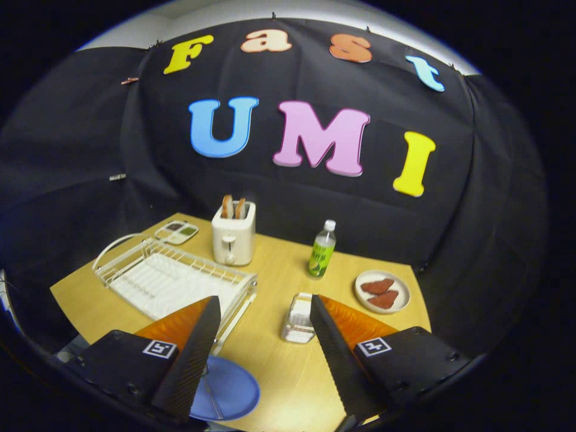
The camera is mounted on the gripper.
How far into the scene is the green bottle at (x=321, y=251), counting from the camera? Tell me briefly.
From the lens, the green bottle at (x=321, y=251) is about 530 millimetres away.

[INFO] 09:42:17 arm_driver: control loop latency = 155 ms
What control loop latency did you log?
The logged control loop latency was 155 ms.

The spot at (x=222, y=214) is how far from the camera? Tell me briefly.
From where the picture was taken, the spot at (x=222, y=214) is about 581 millimetres away.

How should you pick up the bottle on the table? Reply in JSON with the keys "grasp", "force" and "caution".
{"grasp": "close the fingers around the middle of the body from the side", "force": "gentle but firm", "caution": "keep it upright and avoid crushing the plastic"}

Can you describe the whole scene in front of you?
I'm looking at a light wooden table with a toaster, a wire rack, a bottle, a blue plate and a pale dish of reddish-brown pieces on it. Behind it hangs a black cloth with big colourful letters spelling "Fast UMI". My two gripper fingers, with orange pads, reach in from the bottom of the view.

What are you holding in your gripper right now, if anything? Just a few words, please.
Nothing, the gripper looks empty.

